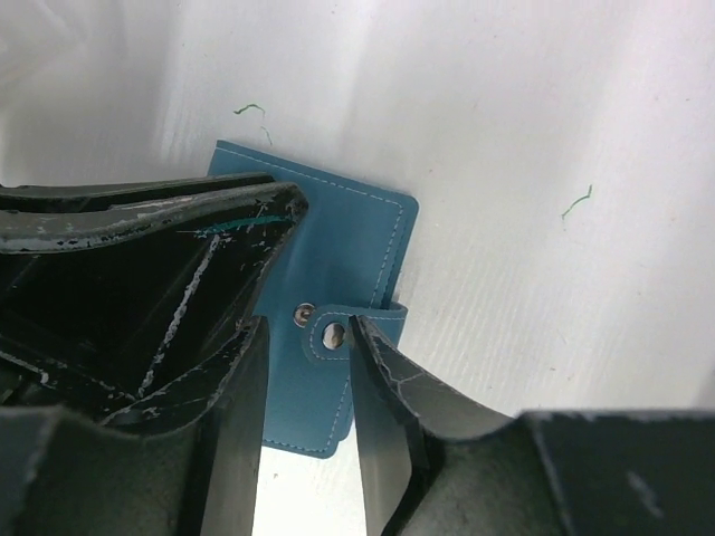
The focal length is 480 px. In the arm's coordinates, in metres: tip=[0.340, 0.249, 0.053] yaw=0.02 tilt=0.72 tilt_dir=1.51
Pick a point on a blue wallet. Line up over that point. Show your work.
Blue wallet: pixel (336, 268)
Spot straight below the gripper: (302, 302)
Gap right in the image ~ 0.012 m
Gap up in the image ~ 0.012 m
Image right, in the arm's axes = (cos(yaw), sin(yaw)) = (cos(0.02), sin(0.02)) = (1.000, 0.020)
Image up, in the arm's axes = (-sin(yaw), cos(yaw)) = (-0.020, 1.000)
Move = gap right * image right + gap up * image up = 0.012 * (1.000, 0.020) + 0.012 * (-0.020, 1.000) = (0.012, 0.012) m
Goal = tip + move = (0.340, 0.249) + (0.012, 0.012) = (0.352, 0.261) m
Distance to move = sqrt(0.012**2 + 0.012**2) = 0.017 m
Lined up before the move (within 0.02 m)? 0.017 < 0.02, so yes
